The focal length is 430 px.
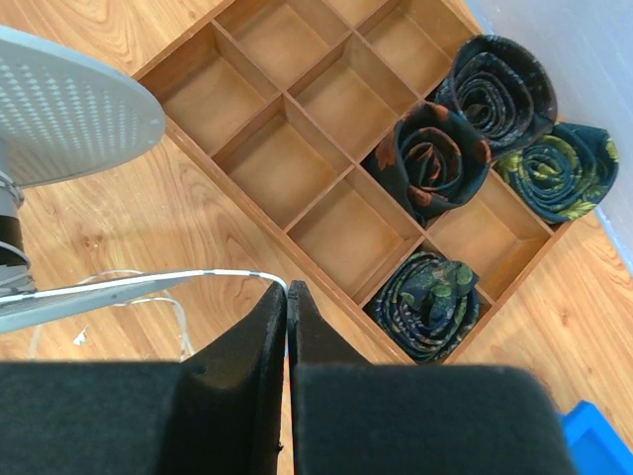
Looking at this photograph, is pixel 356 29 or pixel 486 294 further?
pixel 356 29

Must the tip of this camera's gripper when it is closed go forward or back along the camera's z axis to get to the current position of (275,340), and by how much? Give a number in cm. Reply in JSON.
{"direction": "back", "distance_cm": 5.6}

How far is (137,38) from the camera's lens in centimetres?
38.0

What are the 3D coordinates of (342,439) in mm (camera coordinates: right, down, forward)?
(2, 14, 30)

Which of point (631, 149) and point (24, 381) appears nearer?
point (24, 381)

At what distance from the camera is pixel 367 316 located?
0.342m

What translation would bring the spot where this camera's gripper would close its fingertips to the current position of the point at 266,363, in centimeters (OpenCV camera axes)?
(0.0, 0.5, -6.9)

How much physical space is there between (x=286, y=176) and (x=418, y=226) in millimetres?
126

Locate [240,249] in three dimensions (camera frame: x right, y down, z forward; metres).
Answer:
(-0.067, 0.011, 0.378)

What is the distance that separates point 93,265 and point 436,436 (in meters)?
0.382

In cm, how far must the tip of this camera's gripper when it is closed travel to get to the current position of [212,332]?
24.2

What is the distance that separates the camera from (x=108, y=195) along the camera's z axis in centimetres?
36.4

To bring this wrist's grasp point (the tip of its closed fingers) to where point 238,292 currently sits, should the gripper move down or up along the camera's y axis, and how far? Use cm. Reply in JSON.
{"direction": "down", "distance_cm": 3.0}

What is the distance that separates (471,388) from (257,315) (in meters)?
0.081

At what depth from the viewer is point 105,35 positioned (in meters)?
0.376

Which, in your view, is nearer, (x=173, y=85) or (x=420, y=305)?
(x=420, y=305)

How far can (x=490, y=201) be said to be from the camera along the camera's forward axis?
40.2 cm

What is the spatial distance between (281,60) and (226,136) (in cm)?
9.0

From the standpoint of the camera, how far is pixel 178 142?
34.5cm

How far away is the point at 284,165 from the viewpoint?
388 millimetres

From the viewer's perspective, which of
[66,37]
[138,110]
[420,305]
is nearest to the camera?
[138,110]

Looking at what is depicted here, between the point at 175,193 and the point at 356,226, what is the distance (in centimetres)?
16.5

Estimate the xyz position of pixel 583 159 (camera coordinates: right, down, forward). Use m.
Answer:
(0.241, -0.070, 0.386)

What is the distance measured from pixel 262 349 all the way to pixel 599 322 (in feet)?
1.499

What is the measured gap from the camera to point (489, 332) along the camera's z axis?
1.341ft

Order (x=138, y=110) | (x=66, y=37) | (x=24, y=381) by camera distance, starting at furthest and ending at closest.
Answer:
(x=66, y=37) > (x=138, y=110) > (x=24, y=381)

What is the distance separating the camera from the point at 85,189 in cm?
36.1
